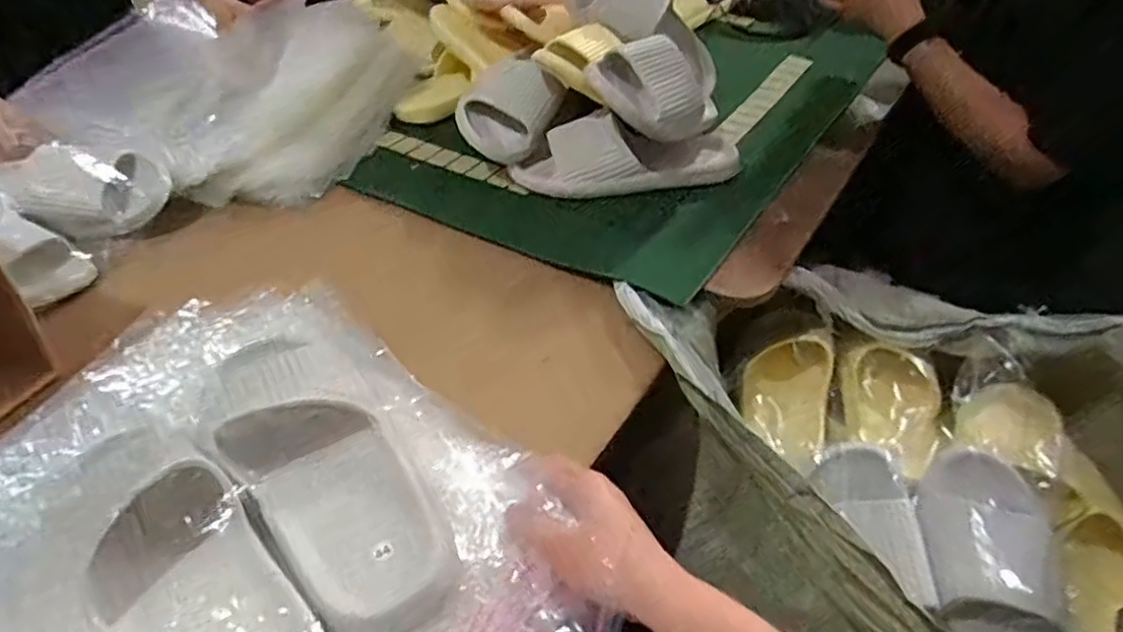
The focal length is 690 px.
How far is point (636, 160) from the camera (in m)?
0.76
